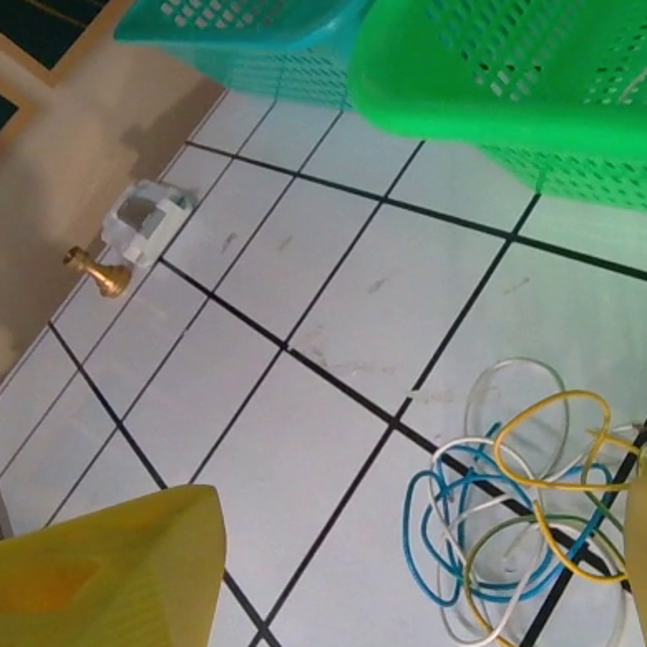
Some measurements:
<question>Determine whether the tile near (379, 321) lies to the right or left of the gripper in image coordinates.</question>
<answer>Left</answer>
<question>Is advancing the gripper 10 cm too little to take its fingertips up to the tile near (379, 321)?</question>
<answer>Yes</answer>
